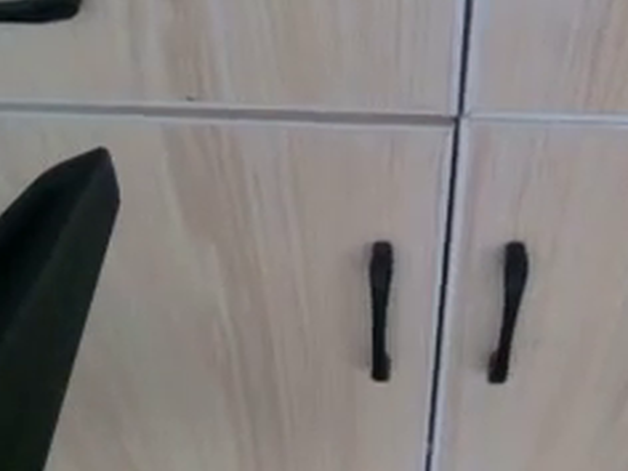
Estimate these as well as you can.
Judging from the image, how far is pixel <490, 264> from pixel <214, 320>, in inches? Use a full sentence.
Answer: The segment joining pixel <490, 264> and pixel <214, 320> has a length of 7.5 in.
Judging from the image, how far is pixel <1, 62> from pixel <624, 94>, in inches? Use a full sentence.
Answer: The segment joining pixel <1, 62> and pixel <624, 94> has a length of 11.5 in.
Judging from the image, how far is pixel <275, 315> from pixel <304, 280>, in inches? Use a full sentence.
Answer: The segment joining pixel <275, 315> and pixel <304, 280> has a length of 1.9 in.
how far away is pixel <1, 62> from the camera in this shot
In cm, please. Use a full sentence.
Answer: Along the camera's viewing axis, pixel <1, 62> is 41.0 cm out.
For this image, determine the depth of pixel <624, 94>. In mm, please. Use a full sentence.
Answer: In this image, the depth of pixel <624, 94> is roughly 411 mm.
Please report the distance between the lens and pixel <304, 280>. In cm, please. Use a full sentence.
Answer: Relative to the camera, pixel <304, 280> sits at a depth of 54.7 cm.
